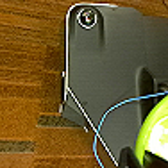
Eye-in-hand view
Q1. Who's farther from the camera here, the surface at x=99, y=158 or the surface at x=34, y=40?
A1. The surface at x=34, y=40

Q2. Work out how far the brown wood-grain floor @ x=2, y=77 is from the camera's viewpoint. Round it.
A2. 72 centimetres

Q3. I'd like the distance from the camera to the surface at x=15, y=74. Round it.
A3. 71 centimetres

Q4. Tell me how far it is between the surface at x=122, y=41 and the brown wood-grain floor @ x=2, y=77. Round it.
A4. 53 centimetres

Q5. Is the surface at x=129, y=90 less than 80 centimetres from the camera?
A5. Yep

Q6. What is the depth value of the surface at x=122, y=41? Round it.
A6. 46 centimetres

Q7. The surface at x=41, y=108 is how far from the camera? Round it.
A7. 70 centimetres

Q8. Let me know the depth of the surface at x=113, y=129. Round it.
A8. 40 centimetres

